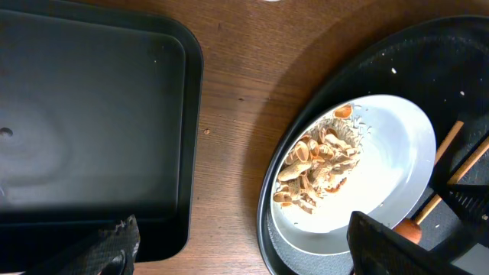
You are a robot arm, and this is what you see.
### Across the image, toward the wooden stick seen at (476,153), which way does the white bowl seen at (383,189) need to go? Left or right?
right

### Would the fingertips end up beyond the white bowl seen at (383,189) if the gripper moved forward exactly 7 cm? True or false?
false

